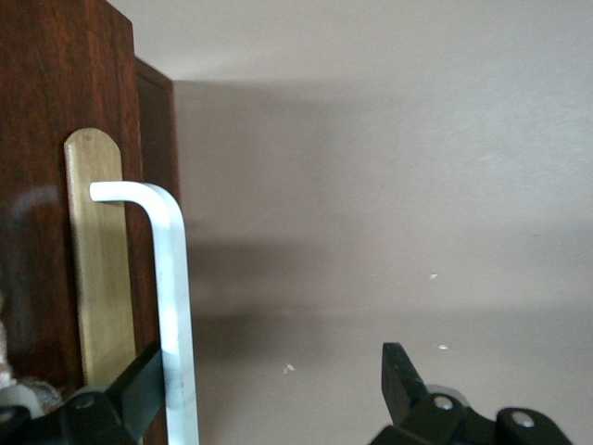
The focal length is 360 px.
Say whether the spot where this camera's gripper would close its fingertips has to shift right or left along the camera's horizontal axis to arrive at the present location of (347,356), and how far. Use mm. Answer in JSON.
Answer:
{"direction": "right", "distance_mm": 49}

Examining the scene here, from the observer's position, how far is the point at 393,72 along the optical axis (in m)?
0.26

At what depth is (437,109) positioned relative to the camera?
25.9 centimetres

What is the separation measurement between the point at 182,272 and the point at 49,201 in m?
0.06

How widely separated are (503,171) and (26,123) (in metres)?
0.28

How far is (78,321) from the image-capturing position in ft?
0.46

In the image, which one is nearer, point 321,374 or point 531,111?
point 531,111

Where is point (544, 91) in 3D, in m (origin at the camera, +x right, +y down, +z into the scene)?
(0.170, -0.094, 0.247)

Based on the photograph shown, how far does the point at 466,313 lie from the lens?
0.27 metres

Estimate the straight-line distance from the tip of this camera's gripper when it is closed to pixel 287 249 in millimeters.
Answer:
128

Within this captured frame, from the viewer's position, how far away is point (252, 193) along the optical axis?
28.6 centimetres

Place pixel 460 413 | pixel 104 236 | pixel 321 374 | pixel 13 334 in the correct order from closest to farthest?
1. pixel 460 413
2. pixel 13 334
3. pixel 104 236
4. pixel 321 374

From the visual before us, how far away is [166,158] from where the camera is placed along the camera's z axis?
0.909 ft

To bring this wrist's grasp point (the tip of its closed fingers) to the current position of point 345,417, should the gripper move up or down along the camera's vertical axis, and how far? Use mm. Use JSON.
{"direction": "down", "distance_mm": 91}

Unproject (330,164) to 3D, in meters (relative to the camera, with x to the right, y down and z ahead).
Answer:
(0.024, -0.047, 0.275)

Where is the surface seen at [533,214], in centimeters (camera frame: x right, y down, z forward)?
(16.7, -0.8, 25.4)

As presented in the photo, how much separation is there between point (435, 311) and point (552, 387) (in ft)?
0.32

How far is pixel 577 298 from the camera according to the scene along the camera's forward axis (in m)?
0.25

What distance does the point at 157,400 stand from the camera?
13.7cm

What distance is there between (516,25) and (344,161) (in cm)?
15.0

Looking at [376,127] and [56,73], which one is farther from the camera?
[376,127]

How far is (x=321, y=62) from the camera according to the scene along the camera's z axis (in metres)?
0.27

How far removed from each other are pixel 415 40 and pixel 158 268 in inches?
9.37

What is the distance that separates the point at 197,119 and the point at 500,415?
27.3cm

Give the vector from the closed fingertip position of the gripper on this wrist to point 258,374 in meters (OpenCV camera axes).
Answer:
(-0.023, 0.060, 0.132)

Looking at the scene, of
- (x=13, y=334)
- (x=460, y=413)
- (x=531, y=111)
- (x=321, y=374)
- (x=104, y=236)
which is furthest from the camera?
(x=321, y=374)

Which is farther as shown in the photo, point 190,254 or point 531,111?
point 190,254
